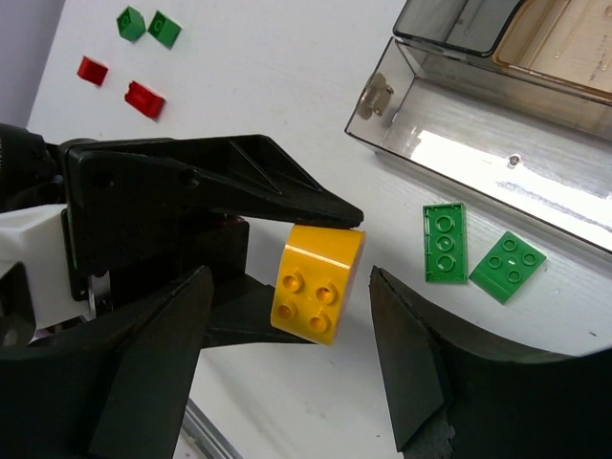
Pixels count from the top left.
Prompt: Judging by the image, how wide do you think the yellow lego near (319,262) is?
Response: 3.3 centimetres

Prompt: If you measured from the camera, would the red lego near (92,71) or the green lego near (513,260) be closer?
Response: The green lego

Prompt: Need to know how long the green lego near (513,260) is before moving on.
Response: 4.6 centimetres

